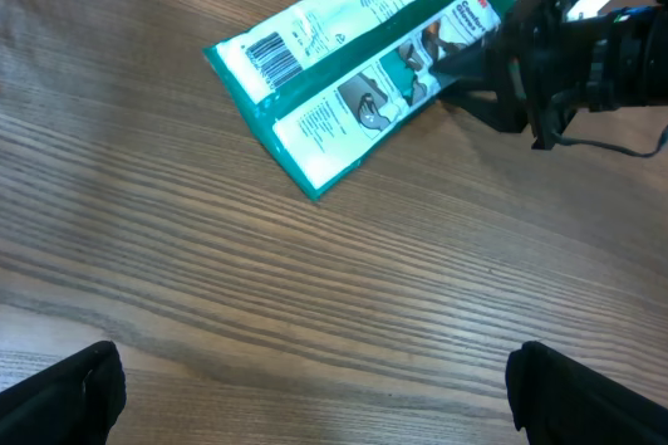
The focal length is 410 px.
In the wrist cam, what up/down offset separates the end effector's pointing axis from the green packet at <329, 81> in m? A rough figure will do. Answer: up by 0.03
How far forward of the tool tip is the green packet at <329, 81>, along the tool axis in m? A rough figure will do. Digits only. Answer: 0.27
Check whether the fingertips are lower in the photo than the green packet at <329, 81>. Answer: yes
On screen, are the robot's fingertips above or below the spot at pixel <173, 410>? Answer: above
